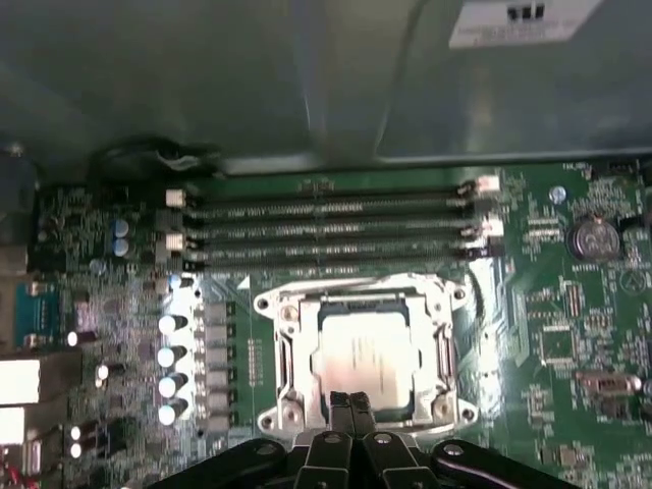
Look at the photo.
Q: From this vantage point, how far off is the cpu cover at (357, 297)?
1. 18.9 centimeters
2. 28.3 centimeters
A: 1. 18.9 centimeters
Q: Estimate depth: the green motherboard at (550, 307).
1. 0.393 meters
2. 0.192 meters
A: 2. 0.192 meters
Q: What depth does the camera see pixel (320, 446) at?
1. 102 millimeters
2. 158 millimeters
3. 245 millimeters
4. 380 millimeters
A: 1. 102 millimeters
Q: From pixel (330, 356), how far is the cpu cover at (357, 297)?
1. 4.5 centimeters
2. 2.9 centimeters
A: 2. 2.9 centimeters
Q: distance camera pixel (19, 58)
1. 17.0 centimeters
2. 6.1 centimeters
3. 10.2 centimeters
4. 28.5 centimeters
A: 3. 10.2 centimeters
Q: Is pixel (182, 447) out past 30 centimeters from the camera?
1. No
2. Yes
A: 1. No
